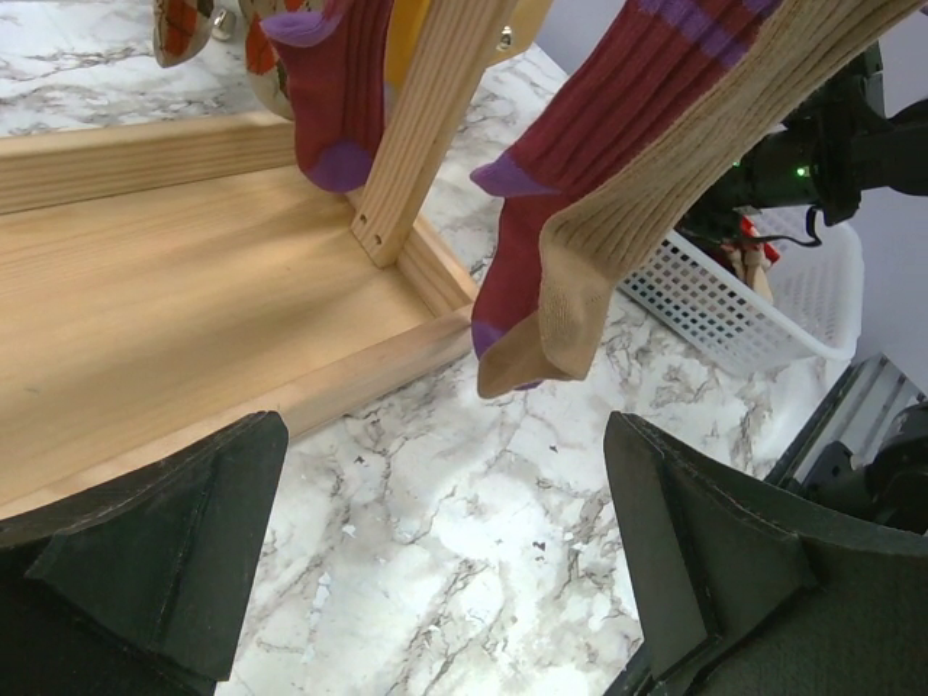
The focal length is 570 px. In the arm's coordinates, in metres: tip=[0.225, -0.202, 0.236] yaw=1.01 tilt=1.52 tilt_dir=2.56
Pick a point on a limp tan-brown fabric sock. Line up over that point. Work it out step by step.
Limp tan-brown fabric sock: pixel (601, 238)
Spot straight below the gripper: (304, 612)
Gap right in the picture ≈ 0.056 m
Gap up in the picture ≈ 0.084 m
Picture right, in the arm's axes = (cos(yaw), sin(yaw)) = (cos(1.01), sin(1.01)) = (0.532, 0.847)
Picture up, in the arm's axes = (-sin(yaw), cos(yaw)) = (-0.847, 0.532)
Move = gap right · picture right + gap up · picture up = 0.056 · (0.532, 0.847) + 0.084 · (-0.847, 0.532) = (-0.041, 0.092) m
New position = tip + move = (0.225, -0.202) + (-0.041, 0.092) = (0.184, -0.110) m
Length of the move = √((-0.041)² + 0.092²) = 0.101 m
Lined up before moving (within 0.02 m)? 0.101 ≥ 0.02, so no
